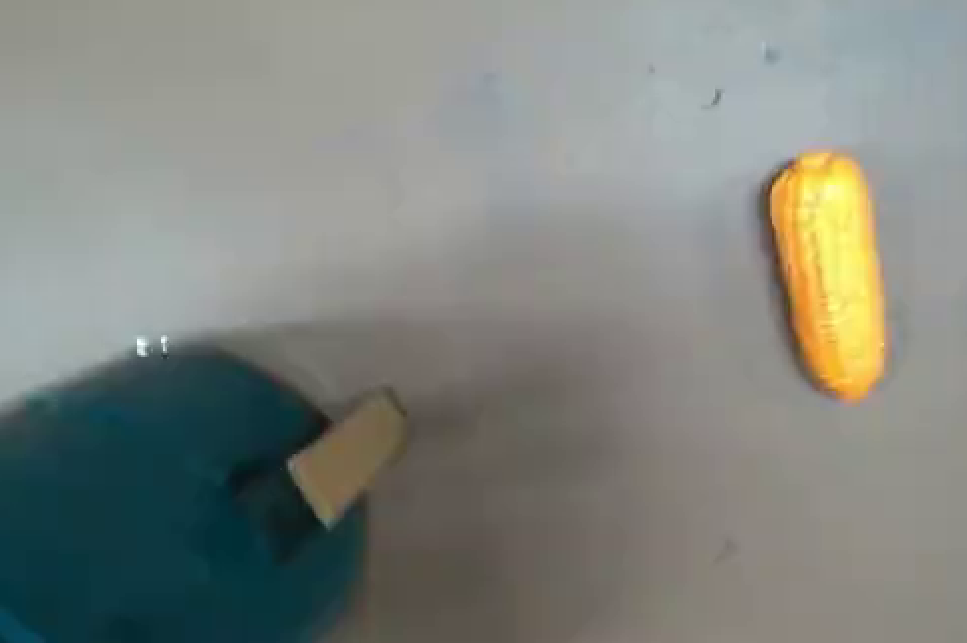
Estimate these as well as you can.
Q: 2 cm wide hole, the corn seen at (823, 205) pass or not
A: no
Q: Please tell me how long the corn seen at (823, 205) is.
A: 13.3 cm
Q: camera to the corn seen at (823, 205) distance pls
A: 37.9 cm
